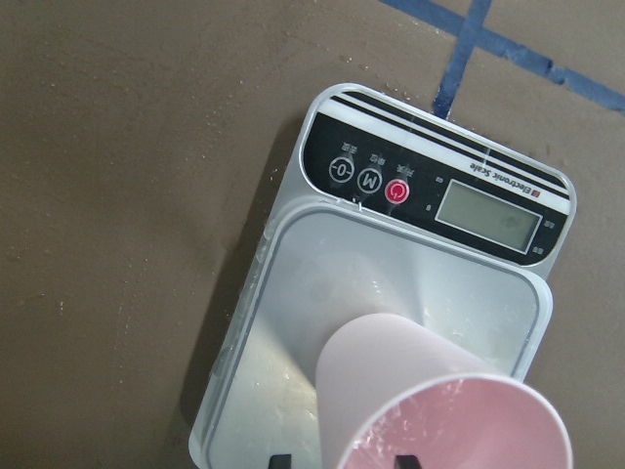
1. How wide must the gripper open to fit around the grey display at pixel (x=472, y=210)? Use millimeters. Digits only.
20
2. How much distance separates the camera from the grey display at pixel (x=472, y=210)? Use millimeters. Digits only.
226
